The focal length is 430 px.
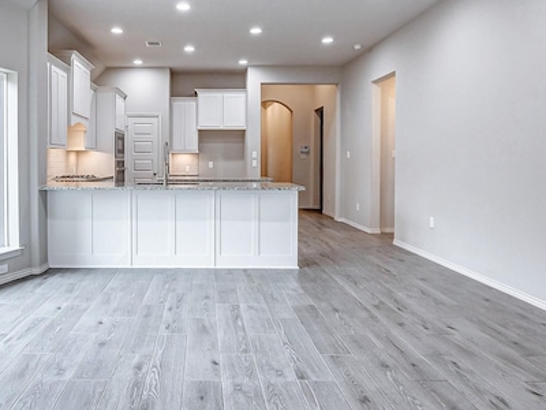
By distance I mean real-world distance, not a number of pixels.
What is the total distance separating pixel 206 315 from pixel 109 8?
3.61 meters

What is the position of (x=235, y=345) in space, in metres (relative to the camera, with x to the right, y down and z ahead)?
(-0.25, 0.86, 2.68)

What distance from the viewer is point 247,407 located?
200 centimetres

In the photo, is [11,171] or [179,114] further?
[179,114]

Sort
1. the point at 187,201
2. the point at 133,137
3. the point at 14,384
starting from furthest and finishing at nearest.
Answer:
1. the point at 133,137
2. the point at 187,201
3. the point at 14,384

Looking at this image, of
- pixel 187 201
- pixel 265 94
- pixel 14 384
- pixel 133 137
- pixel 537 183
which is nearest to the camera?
pixel 14 384

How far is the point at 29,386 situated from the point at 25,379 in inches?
3.4

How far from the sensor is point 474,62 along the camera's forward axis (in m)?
4.41

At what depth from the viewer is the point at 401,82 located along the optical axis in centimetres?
590

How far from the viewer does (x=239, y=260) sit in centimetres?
464

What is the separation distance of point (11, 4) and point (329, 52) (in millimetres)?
4792

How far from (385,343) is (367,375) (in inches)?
19.0

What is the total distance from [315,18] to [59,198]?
3.70m

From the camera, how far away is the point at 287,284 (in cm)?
409

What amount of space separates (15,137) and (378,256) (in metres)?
4.26

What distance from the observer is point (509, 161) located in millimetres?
3987

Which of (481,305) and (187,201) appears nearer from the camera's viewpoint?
(481,305)

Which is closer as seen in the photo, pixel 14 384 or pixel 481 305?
pixel 14 384

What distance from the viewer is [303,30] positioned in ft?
18.7

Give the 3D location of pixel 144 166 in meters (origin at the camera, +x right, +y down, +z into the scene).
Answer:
(-2.39, -0.72, 7.56)

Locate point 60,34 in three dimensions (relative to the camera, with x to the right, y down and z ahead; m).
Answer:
(-2.69, -2.16, 4.96)

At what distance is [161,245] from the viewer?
14.9 ft

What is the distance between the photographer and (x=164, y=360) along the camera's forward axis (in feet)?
7.91
